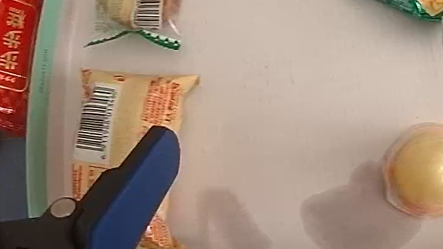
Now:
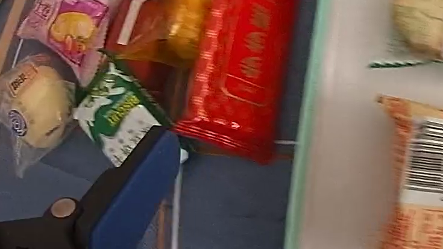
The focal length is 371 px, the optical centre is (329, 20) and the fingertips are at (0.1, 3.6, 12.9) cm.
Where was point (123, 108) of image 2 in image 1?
out of view
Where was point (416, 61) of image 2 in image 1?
[115, 34]
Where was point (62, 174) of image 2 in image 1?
out of view
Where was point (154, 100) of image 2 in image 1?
out of view
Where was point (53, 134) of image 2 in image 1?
out of view
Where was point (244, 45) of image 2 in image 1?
[2, 43]
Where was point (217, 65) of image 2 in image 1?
out of view
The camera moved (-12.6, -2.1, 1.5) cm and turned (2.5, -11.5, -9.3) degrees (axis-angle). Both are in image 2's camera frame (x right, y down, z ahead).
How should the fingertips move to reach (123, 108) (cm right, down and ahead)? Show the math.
Same point in image 1: out of view, so can't triangulate
Estimated depth ~ 16.6 cm
Right of the camera ~ -10.6 cm
Down from the camera ~ 4.5 cm
Offset = (right, down, depth) - fingertips = (-10.6, 4.5, 16.6) - (0.1, 3.6, 12.9) = (-10.7, 0.9, 3.7) cm
Would the fingertips close on that exact spot? no
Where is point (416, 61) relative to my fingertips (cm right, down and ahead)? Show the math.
Same point in image 1: (115, 34)
Lens distortion: too large to triangulate
Estimated depth ~ 19.0 cm
Right of the camera ~ 4.6 cm
Down from the camera ~ 2.2 cm
Offset = (right, down, depth) - fingertips = (4.6, 2.2, 19.0) - (0.1, 3.6, 12.9) = (4.5, -1.4, 6.1) cm
Would the fingertips close on that exact spot? no
